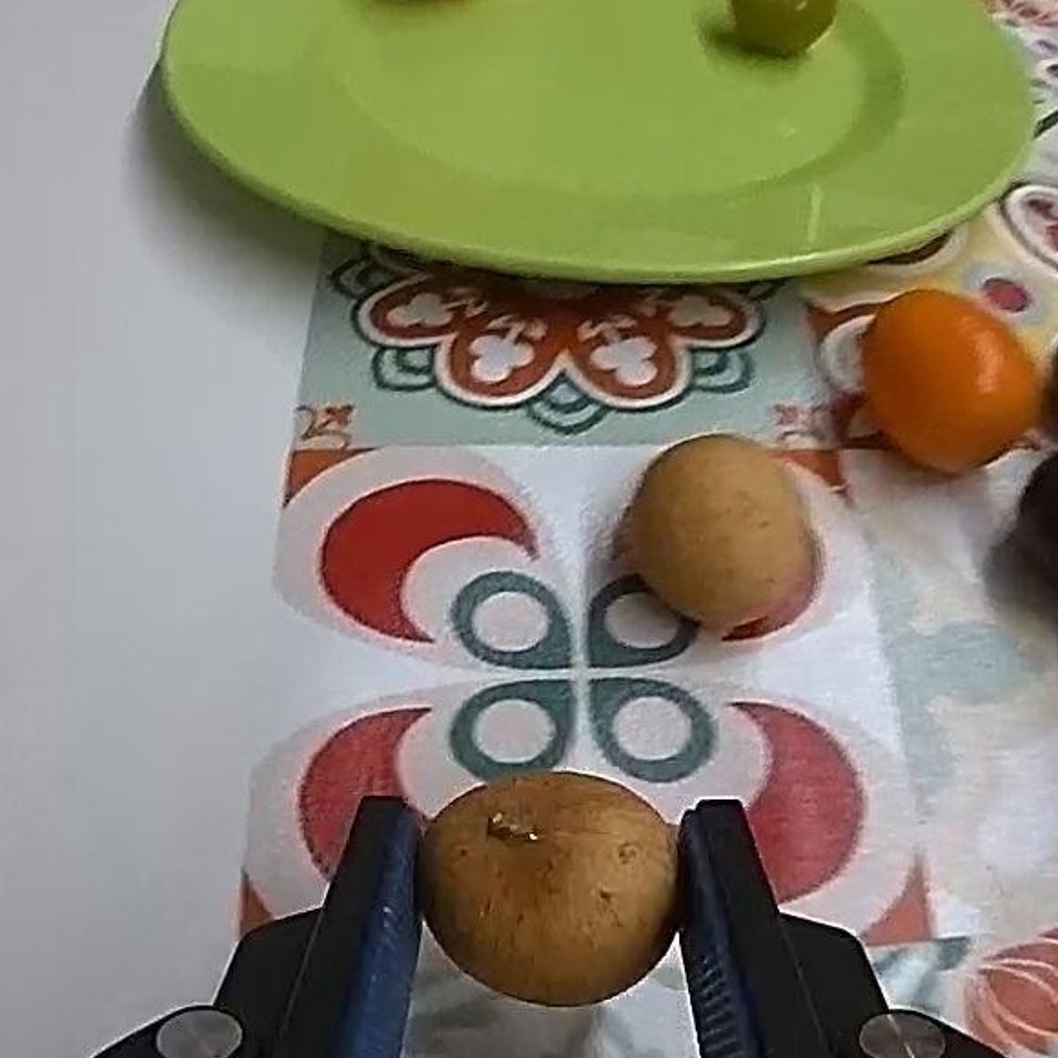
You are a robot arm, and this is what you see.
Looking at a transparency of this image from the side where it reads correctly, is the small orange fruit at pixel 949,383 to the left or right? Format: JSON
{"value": "right"}
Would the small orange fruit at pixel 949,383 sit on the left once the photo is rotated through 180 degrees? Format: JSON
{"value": "yes"}
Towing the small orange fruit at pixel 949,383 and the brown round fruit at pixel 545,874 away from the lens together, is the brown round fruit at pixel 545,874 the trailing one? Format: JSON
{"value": "yes"}
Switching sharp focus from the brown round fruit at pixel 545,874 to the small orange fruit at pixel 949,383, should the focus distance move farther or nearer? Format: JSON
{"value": "farther"}
